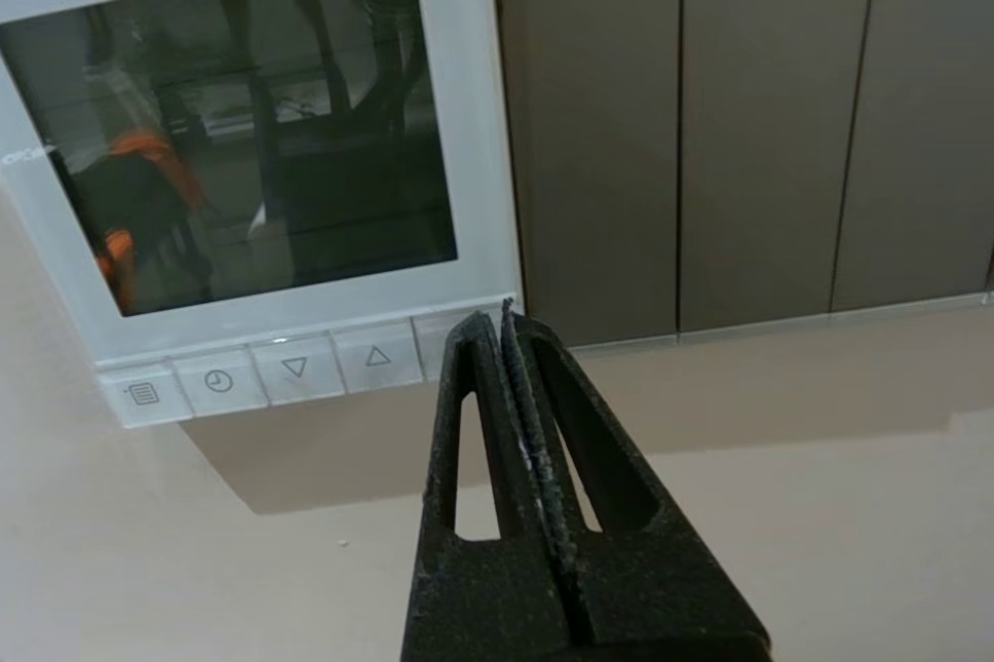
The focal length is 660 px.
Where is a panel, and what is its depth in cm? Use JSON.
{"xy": [760, 155], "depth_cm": 10.9}
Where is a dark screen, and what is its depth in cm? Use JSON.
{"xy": [235, 155], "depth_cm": 10.6}
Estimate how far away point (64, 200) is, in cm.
10.8
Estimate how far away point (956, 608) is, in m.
0.192
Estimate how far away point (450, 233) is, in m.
0.113
